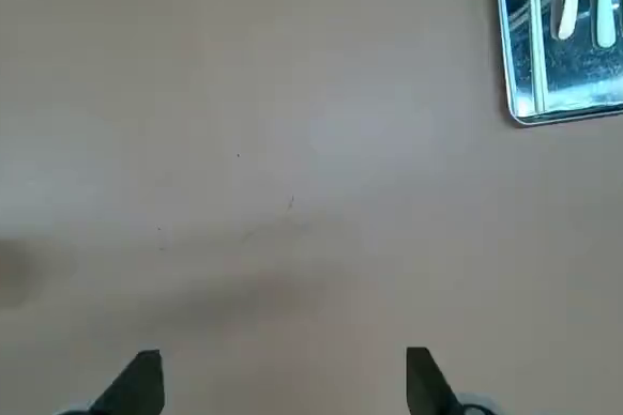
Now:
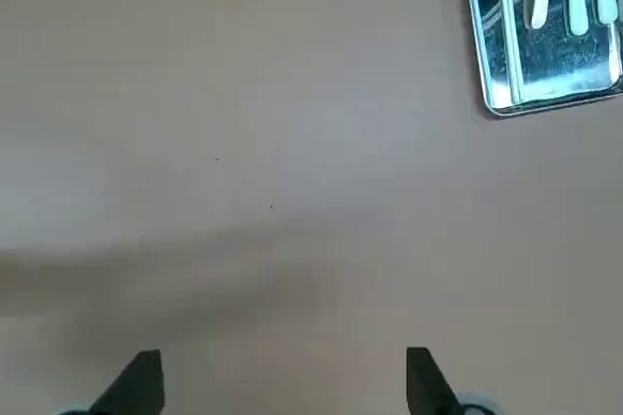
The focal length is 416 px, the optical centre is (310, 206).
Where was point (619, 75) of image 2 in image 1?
out of view
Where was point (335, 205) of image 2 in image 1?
[353, 208]
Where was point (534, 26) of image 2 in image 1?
[561, 36]
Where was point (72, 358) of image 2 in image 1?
[78, 352]
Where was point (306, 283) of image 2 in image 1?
[320, 285]
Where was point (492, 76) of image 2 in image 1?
[517, 84]
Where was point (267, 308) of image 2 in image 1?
[279, 309]
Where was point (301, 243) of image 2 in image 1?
[316, 244]
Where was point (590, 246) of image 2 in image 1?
[606, 259]
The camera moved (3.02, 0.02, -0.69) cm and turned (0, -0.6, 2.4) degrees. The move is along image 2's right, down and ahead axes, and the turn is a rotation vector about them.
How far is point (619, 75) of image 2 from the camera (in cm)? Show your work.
In image 1: out of view, so can't triangulate
Depth ≈ 54.9 cm
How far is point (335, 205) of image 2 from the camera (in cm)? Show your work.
In image 1: (353, 208)
Lens distortion: small
Corrected for the turn = (353, 208) rotated by (0, 0.6, -2.4) degrees = (357, 206)
Shift in x = 357 - 335 = 22 px
Pixels from centre = 357 - 310 = 47 px
Depth = (focal length · move right - pixels from centre · move ahead) / shift = (416 · 3.02 - 47 · (-0.69)) / 22 = (1256.32 - (-32.43)) / 22 = 1288.75 / 22 = 58.6 cm
